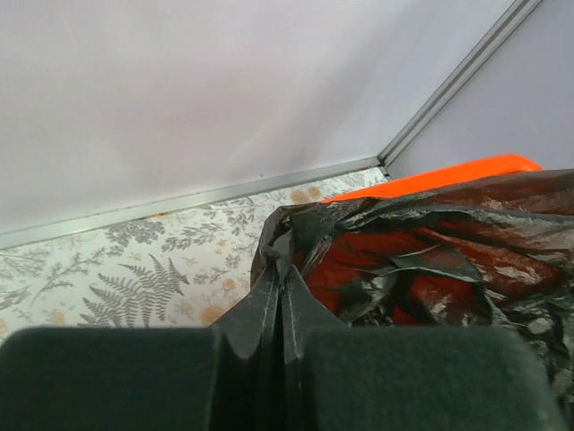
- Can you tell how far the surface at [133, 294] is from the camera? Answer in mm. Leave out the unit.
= 511
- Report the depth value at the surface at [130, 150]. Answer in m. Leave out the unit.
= 0.483
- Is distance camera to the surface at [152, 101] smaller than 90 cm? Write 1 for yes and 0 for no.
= 1
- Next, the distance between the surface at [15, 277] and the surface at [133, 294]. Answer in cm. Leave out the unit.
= 13.7
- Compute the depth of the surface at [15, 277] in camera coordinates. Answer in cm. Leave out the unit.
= 46.5
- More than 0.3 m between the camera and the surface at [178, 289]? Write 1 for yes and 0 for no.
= 1
